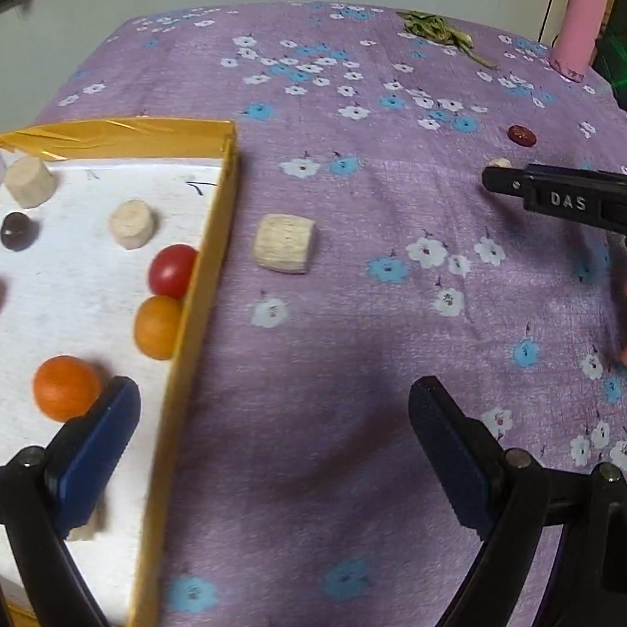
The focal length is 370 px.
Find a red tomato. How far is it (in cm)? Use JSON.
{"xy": [171, 271], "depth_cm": 18.1}
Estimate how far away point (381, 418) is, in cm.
16.2
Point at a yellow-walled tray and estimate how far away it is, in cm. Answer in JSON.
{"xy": [200, 297], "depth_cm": 17.0}
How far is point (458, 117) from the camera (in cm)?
29.1
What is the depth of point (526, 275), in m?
0.198
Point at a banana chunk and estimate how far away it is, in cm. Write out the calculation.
Position in the image: (283, 244)
Endpoints: (254, 237), (312, 249)
Size in pixels = √((312 − 254)² + (249 − 237)²) = 59 px
Physical size ≈ 3.1 cm
Distance = focal length × physical size ÷ size in pixels = 370 × 3.1 ÷ 59 = 19.4 cm
